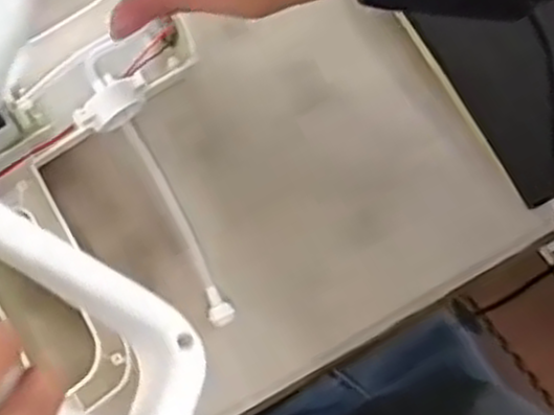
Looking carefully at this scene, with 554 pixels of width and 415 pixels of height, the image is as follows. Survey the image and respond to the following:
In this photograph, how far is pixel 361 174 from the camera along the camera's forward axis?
1.575ft

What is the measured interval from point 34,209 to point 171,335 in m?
0.134

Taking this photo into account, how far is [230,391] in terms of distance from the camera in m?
0.441

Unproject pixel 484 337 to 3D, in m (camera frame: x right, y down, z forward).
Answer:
(0.232, 0.150, 1.045)

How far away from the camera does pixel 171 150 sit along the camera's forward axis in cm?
44.5

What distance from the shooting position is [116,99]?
40.9 cm

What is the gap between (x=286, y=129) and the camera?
0.471 m

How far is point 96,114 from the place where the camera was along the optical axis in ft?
1.332

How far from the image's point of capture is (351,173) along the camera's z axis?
479mm

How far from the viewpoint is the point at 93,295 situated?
30.2 cm

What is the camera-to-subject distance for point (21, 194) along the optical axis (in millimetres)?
398

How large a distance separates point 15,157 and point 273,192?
150 millimetres

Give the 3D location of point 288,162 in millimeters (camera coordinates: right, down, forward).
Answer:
(4, -26, 472)

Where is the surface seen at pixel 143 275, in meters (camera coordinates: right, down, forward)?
(-0.073, 0.037, 0.436)

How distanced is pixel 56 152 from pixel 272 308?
5.89 inches

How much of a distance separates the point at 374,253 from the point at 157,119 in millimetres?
145
